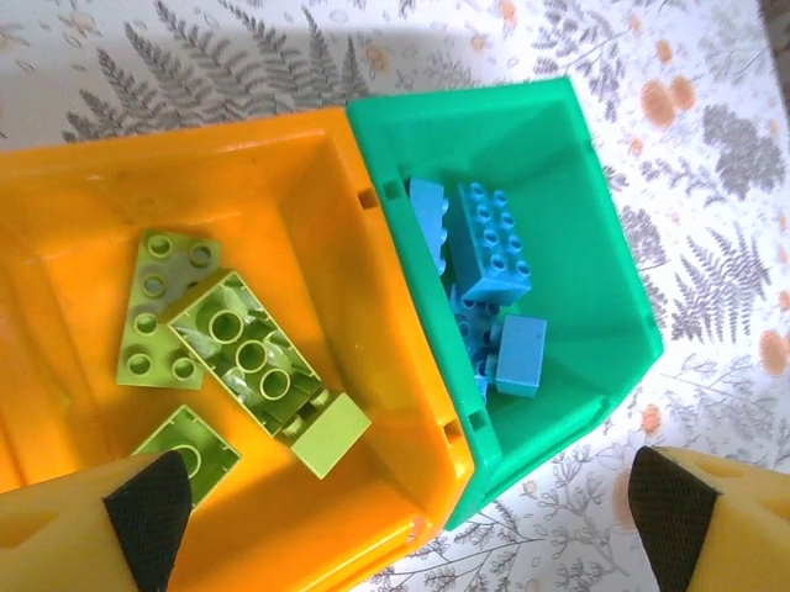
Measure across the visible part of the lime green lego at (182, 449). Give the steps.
True span ~ 3.1 cm
Edges: (159, 427), (219, 483)
Apparent span = sqrt((219 - 159)**2 + (483 - 427)**2) = 82 px
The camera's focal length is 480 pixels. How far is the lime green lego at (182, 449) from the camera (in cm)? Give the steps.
Distance = focal length * true span / apparent span = 480 * 3.1 / 82 = 18.1 cm
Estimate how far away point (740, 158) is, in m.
0.437
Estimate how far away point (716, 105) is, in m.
0.431
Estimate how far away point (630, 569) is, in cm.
30.8
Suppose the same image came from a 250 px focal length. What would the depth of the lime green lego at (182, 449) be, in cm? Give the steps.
Distance = focal length * true span / apparent span = 250 * 3.1 / 82 = 9.5 cm
